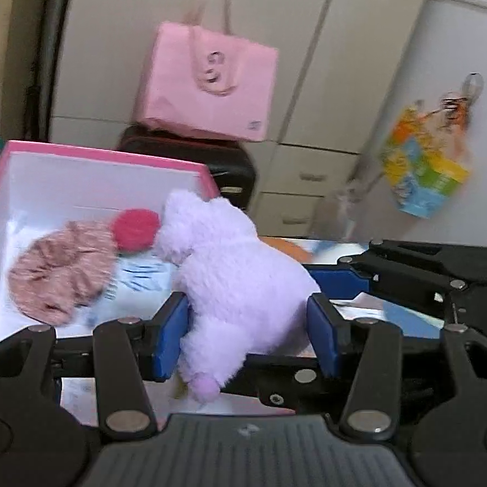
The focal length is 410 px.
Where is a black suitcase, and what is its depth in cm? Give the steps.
Position in the image: (230, 165)
Opposite edges: (134, 125), (254, 183)
Apparent size = √((254 - 134)² + (183 - 125)²) = 133 px
Physical size ≈ 35.4 cm
Depth = focal length × physical size / apparent size = 410 × 35.4 / 133 = 109.1 cm
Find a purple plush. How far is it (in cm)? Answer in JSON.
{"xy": [248, 292], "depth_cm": 14.8}
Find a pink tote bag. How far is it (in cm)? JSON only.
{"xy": [208, 86], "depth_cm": 98.2}
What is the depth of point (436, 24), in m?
1.148
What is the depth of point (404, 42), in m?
1.221
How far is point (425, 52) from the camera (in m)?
1.190
